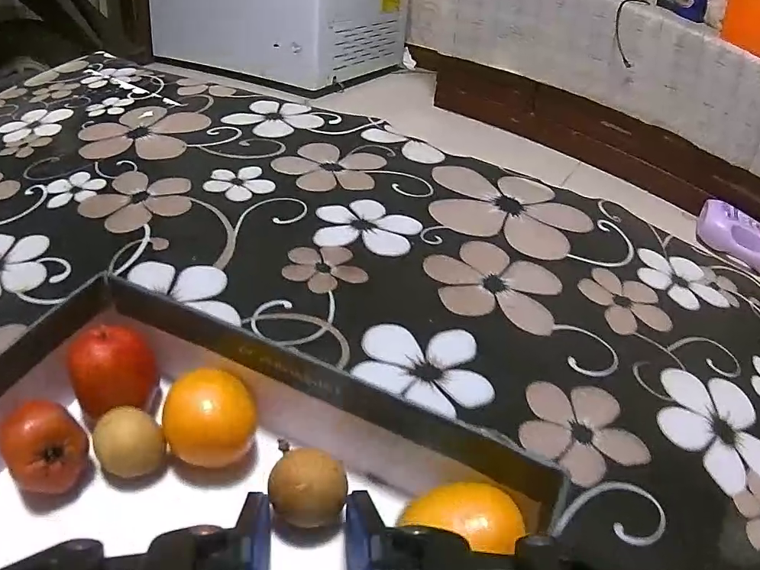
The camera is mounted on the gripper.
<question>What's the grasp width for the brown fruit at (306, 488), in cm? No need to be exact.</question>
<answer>2 centimetres</answer>
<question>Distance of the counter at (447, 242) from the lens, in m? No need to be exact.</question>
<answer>0.29 metres</answer>
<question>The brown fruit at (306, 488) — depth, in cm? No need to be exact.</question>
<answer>15 centimetres</answer>
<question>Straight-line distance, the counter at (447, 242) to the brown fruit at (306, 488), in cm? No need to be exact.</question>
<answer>19 centimetres</answer>
